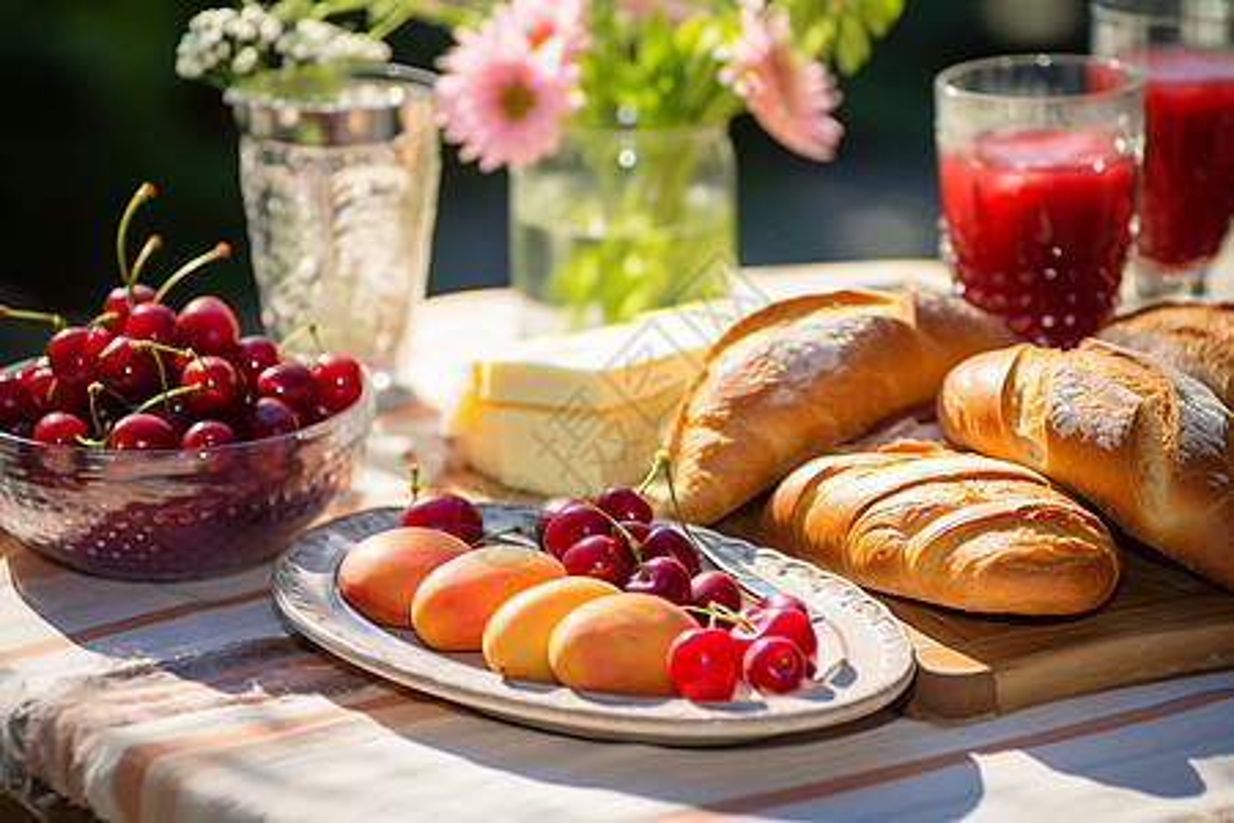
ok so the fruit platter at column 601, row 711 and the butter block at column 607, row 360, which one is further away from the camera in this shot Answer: butter block
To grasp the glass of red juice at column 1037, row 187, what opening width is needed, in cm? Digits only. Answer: 10
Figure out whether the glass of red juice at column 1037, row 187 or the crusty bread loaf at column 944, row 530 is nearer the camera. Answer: crusty bread loaf
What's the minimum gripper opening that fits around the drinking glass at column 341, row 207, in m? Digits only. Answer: 0.10
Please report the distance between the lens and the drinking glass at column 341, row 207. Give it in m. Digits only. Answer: 1.31
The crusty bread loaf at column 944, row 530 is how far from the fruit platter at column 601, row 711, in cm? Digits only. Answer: 18
